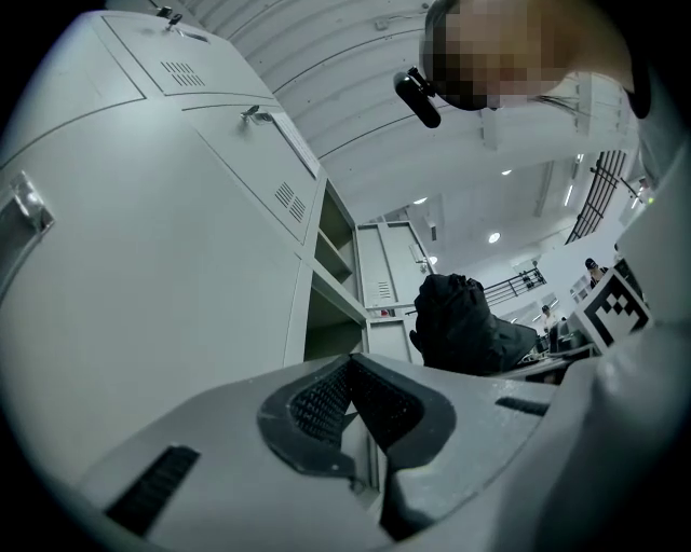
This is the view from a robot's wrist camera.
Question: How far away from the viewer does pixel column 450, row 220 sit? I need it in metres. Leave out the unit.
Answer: 4.158

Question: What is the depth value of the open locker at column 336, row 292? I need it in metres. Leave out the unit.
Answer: 0.326

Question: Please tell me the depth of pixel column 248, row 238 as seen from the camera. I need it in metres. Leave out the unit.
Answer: 0.161

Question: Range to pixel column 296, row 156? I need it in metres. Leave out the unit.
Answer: 0.354

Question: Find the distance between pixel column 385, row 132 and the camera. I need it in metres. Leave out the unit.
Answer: 1.179

